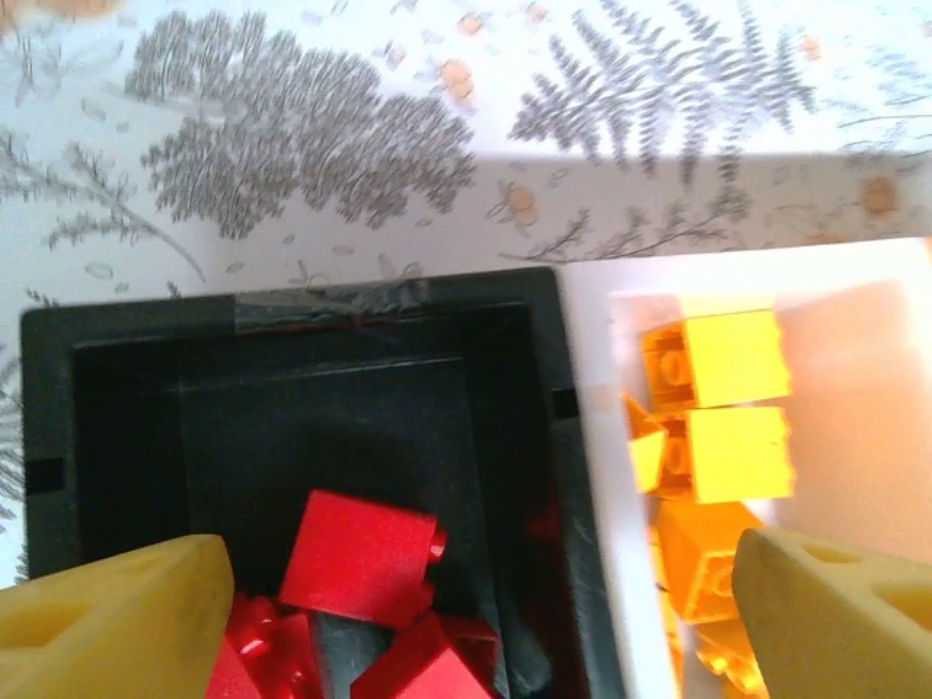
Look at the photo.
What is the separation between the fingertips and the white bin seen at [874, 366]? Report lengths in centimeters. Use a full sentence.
The Euclidean distance from the gripper fingertips to the white bin seen at [874, 366] is 15.8cm.
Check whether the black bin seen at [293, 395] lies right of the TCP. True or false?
False
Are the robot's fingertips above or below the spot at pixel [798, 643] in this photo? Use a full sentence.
In the photo, the robot's fingertips are above the spot at pixel [798, 643].
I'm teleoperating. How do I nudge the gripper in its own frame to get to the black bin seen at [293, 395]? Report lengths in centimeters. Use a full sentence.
Measured from the fingertips in the gripper's own frame, the black bin seen at [293, 395] lies 6.3cm to the left, 2.8cm down and 10.0cm forward.
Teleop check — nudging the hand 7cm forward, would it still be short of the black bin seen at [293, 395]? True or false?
True
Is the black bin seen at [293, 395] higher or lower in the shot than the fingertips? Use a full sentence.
The black bin seen at [293, 395] is higher in the shot.
